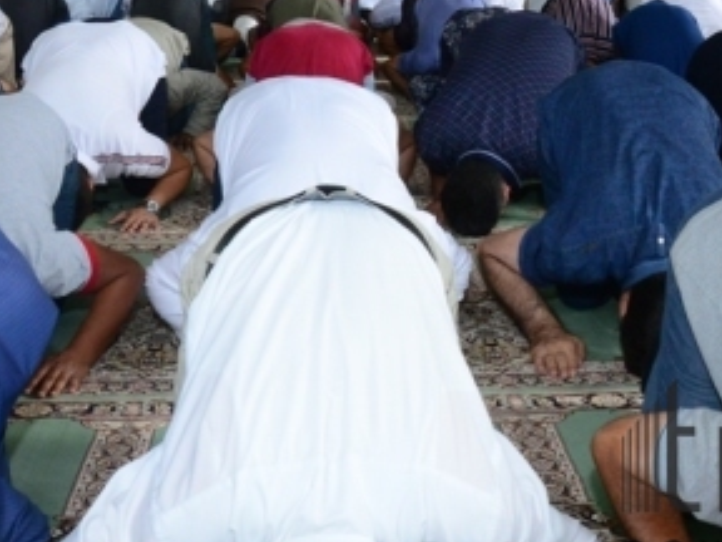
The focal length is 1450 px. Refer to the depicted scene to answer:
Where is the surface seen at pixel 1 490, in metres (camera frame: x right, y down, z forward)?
(-0.43, 0.26, 1.80)

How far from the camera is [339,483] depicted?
62.1 inches

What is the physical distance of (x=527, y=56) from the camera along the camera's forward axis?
12.4 ft

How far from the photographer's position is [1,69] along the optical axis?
4635 millimetres

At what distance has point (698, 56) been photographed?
12.3ft

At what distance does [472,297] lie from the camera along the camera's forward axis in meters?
3.29

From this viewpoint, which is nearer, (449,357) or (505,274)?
(449,357)

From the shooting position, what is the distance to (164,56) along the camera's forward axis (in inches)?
168

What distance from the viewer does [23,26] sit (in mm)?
5104

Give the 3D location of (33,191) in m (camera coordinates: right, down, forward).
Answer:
(-0.57, -0.14, 2.62)

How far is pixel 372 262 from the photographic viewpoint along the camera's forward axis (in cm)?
181

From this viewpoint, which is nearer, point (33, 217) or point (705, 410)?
point (705, 410)

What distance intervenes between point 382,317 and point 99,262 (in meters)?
1.13

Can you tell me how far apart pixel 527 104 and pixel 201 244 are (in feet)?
5.54

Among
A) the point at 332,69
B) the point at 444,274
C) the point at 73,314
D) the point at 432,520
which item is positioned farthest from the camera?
the point at 332,69

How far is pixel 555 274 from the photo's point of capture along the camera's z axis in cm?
273

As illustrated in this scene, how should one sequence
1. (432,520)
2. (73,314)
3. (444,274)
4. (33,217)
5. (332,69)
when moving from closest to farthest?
1. (432,520)
2. (444,274)
3. (33,217)
4. (73,314)
5. (332,69)

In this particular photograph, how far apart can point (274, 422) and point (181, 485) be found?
0.39 feet

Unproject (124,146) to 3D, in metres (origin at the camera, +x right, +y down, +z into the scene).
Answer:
(-0.59, -0.31, 3.72)

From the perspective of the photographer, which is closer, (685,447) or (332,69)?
(685,447)

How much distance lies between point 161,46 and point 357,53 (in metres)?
0.66

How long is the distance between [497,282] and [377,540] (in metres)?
1.40

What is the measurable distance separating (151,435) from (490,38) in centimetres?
180
